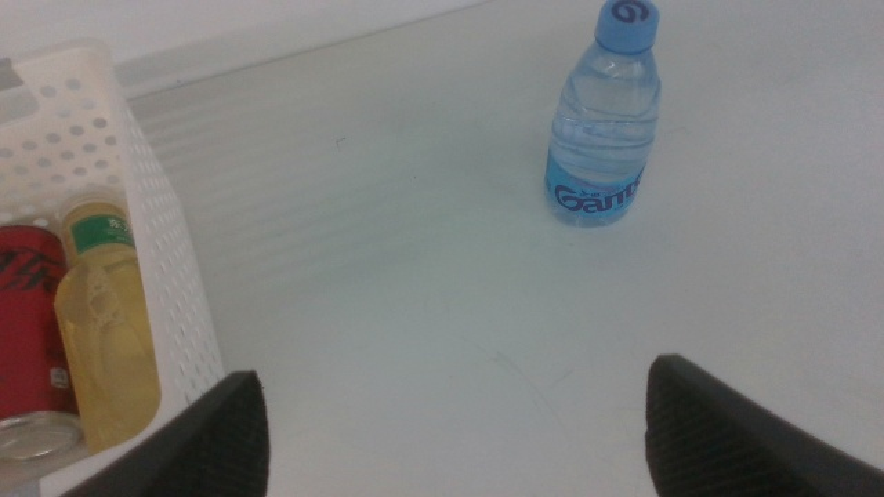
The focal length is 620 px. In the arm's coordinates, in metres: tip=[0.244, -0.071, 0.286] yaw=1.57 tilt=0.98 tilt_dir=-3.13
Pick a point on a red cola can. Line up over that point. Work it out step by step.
Red cola can: pixel (29, 344)
Where the gripper would land: below the image
Error right in the image: about -0.232 m
Error up in the image: about 0.116 m
Image right, in the arm's axes = (cos(yaw), sin(yaw)) = (cos(1.57), sin(1.57)) = (0.001, 1.000)
Image up, in the arm's axes = (-sin(yaw), cos(yaw)) = (-1.000, 0.001)
Move = error right * image right + error up * image up = -0.232 * (0.001, 1.000) + 0.116 * (-1.000, 0.001) = (-0.116, -0.232) m
Goal = tip + move = (0.244, -0.071) + (-0.116, -0.232) = (0.128, -0.303) m
Length of the move = sqrt((-0.116)^2 + (-0.232)^2) = 0.259 m
Already lined up (within 0.02 m)? 0.259 >= 0.02, so no
